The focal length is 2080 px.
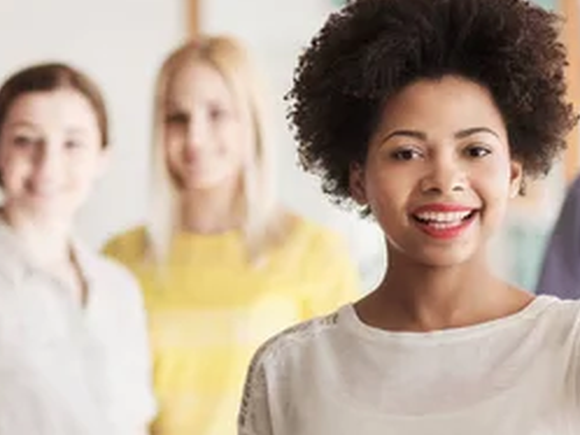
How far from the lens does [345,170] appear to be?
6.05ft

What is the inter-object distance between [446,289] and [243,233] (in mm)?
1852

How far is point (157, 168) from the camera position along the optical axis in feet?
11.9

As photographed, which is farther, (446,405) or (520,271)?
(520,271)

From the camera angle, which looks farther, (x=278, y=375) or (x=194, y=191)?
(x=194, y=191)

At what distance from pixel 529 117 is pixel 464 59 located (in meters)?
0.07

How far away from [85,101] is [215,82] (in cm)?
23

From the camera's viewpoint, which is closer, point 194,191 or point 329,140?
point 329,140

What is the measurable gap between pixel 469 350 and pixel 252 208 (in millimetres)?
1889

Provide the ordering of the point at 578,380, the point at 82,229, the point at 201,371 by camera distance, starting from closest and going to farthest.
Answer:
1. the point at 578,380
2. the point at 201,371
3. the point at 82,229

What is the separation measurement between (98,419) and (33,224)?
1.17ft

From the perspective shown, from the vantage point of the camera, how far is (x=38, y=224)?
3.53 m

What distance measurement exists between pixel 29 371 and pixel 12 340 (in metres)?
0.06

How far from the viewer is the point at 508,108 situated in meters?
1.76

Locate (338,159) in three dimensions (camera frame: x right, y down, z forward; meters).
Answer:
(0.04, -0.05, 1.84)

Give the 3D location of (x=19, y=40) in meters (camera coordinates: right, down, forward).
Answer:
(-0.72, -0.47, 5.63)

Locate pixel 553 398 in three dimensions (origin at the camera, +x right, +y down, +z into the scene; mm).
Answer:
(214, 147, 1684)

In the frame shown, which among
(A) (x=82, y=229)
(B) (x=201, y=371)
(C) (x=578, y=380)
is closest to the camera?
(C) (x=578, y=380)

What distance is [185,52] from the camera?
3.63 metres

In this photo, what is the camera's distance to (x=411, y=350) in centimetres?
173

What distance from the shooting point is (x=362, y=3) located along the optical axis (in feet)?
5.93

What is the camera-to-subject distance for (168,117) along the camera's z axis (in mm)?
3613

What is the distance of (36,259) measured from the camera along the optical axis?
3492 millimetres
